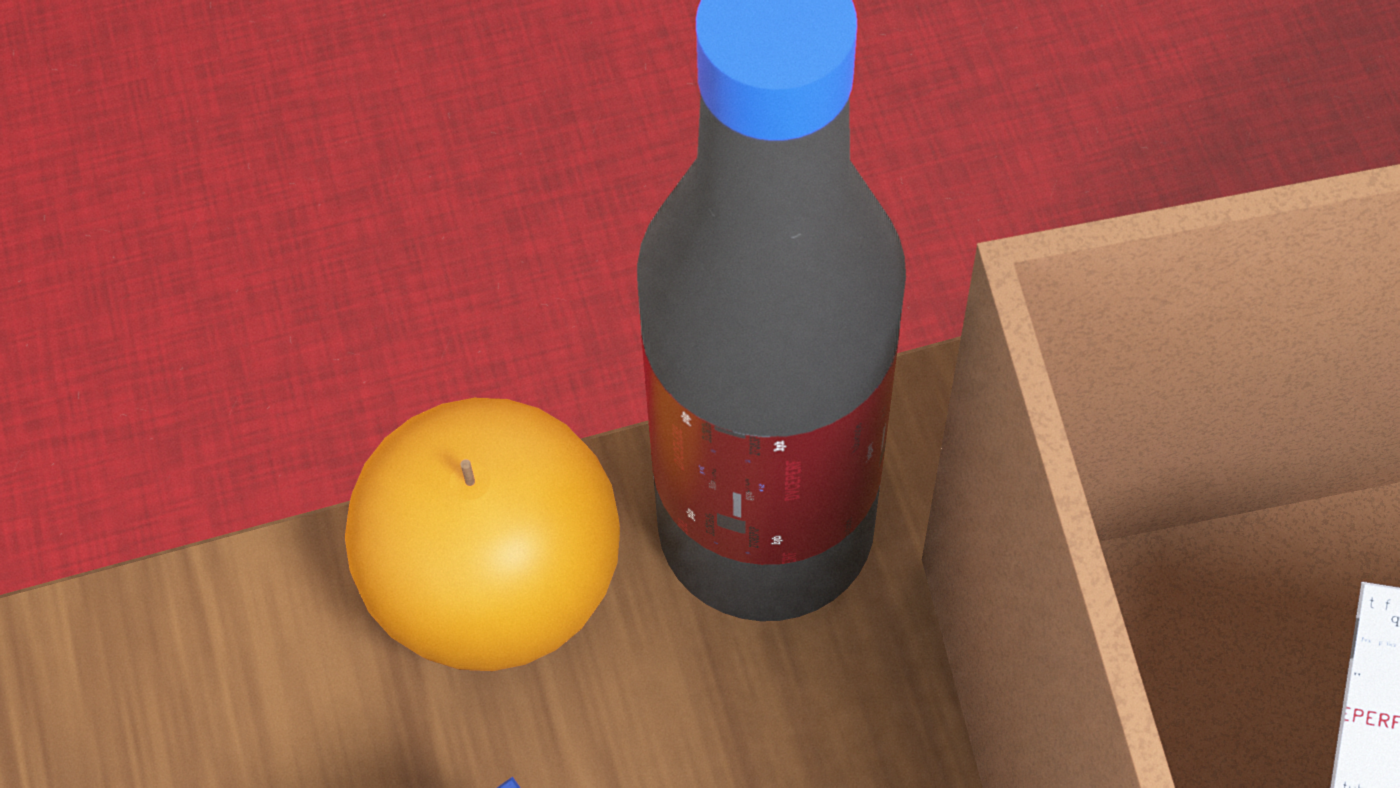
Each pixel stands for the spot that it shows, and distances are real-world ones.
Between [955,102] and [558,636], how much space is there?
1192 mm

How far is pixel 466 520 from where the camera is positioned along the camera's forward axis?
0.569m

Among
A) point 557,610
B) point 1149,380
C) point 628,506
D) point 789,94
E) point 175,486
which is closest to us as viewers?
point 789,94

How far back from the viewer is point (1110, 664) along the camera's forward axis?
43.8 centimetres

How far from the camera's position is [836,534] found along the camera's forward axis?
1.919 ft

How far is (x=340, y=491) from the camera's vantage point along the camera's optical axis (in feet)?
5.216

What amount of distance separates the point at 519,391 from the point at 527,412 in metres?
1.032

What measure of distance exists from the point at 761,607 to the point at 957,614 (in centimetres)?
5.5

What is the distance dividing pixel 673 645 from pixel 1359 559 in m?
0.187

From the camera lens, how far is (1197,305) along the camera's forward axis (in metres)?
0.513

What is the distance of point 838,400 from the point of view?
515 millimetres

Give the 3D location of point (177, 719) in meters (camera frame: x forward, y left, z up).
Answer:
(0.615, 0.139, -0.087)

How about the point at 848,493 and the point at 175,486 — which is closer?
the point at 848,493

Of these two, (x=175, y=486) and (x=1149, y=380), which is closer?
(x=1149, y=380)

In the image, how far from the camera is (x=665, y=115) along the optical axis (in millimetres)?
1724

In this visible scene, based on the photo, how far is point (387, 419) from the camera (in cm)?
161.4

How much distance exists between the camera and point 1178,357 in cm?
53.5

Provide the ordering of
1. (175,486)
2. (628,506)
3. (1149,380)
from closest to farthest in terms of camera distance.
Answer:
1. (1149,380)
2. (628,506)
3. (175,486)

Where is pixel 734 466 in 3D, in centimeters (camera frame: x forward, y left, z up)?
(53.9, -0.8, -1.7)

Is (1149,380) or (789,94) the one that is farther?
(1149,380)

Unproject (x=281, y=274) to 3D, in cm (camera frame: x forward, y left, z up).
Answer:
(166.8, 30.2, 8.6)

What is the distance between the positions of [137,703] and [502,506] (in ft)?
0.408

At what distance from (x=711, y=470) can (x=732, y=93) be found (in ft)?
0.451
